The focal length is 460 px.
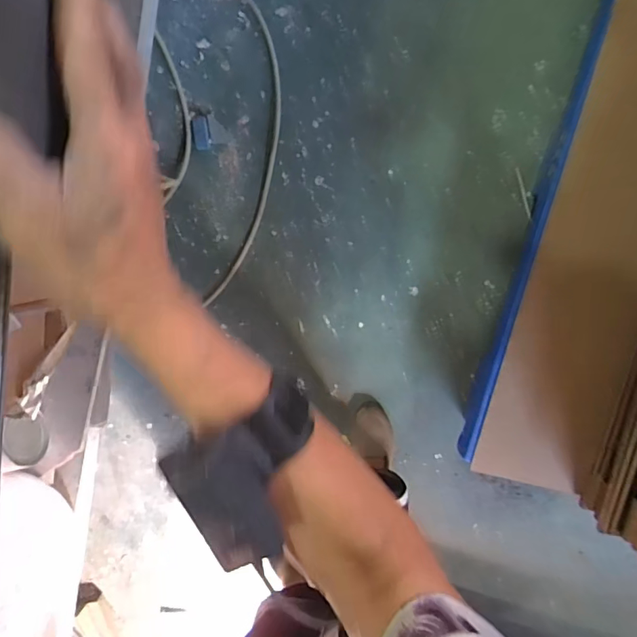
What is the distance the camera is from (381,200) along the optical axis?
91.1 centimetres

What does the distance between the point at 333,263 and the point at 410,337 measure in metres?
0.23

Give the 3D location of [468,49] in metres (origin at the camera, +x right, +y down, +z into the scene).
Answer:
(0.270, -0.485, 0.821)

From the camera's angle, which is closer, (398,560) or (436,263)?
(398,560)

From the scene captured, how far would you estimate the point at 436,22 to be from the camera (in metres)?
0.84

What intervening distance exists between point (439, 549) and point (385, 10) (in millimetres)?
1149

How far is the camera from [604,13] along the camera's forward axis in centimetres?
73.4

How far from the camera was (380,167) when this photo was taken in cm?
90.7

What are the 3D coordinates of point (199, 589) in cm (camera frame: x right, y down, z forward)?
(-29.0, 66.1, 111.3)

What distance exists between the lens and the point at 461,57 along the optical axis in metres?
0.83

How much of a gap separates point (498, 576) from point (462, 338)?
0.61 meters

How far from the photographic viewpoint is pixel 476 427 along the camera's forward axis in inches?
34.28

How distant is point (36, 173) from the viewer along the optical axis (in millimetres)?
163

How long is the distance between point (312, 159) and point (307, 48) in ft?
0.67

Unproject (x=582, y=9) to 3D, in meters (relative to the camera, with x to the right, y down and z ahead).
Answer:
(0.491, -0.575, 0.848)

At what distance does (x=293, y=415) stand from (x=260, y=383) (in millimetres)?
24

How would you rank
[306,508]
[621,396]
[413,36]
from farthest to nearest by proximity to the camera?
[413,36] → [621,396] → [306,508]

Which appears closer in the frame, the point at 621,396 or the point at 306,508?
the point at 306,508

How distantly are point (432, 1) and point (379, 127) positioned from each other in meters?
0.24

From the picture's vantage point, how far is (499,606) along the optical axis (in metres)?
1.10

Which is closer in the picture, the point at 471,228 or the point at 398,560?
the point at 398,560

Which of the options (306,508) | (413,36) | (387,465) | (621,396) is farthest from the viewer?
(387,465)

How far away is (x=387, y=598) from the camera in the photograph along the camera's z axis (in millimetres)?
234
